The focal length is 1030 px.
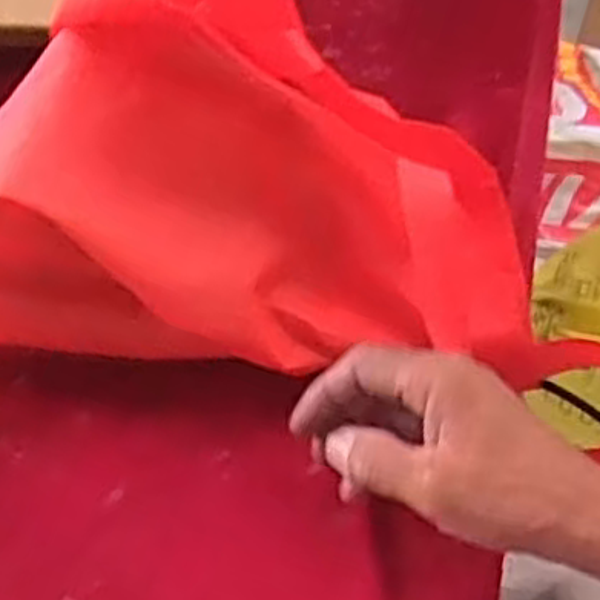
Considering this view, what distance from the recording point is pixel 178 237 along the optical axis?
0.523 m

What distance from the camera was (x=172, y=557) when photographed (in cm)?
48.9

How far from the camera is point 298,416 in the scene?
0.477m

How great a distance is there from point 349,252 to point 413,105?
0.291m

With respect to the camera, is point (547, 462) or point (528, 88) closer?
point (547, 462)

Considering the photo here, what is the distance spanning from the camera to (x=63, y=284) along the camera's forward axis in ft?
1.771

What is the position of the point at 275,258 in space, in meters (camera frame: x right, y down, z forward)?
(-0.013, -0.022, 0.532)

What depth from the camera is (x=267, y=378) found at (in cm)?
55.7

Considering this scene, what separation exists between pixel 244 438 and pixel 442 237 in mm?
145

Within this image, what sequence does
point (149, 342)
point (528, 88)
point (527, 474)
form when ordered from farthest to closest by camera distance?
point (528, 88) → point (149, 342) → point (527, 474)

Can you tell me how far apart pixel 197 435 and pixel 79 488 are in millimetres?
65

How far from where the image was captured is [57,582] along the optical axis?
48.0cm

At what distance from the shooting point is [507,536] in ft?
1.370

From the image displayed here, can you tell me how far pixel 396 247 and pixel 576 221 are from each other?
94.2 cm

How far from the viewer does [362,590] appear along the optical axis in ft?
1.557

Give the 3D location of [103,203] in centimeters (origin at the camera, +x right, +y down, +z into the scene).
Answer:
(-9.8, -4.9, 51.4)

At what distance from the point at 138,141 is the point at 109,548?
0.202 metres

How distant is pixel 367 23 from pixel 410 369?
0.495m

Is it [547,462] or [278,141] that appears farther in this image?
[278,141]

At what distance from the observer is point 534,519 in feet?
1.363

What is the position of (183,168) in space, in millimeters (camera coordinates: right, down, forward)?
(-61, -69, 537)

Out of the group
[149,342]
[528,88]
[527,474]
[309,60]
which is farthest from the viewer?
[528,88]

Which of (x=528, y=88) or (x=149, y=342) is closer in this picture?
(x=149, y=342)
